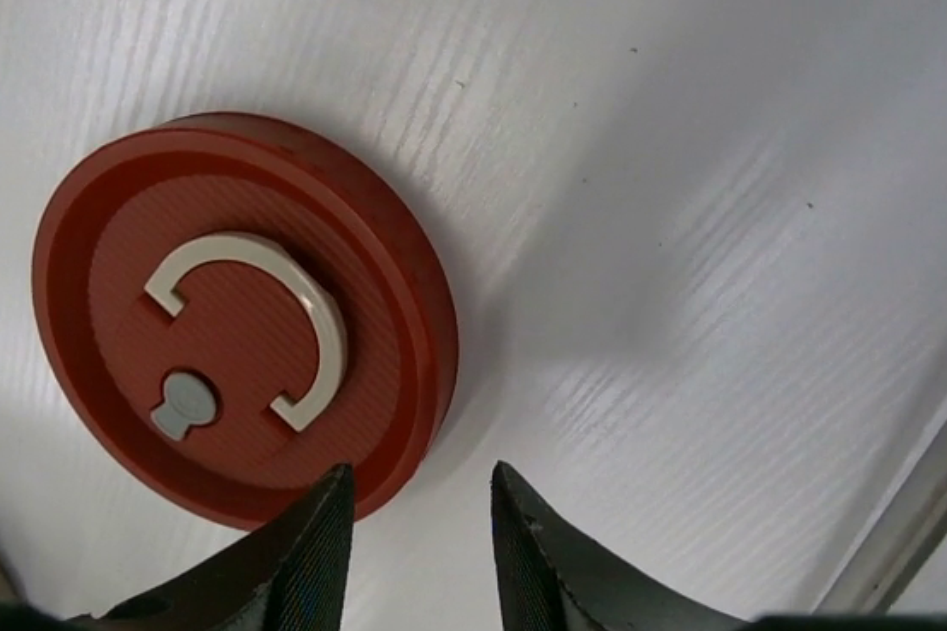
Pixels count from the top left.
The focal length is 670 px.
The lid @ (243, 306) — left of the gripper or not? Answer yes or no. yes
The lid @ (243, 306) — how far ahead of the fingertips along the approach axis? 4.2cm forward.
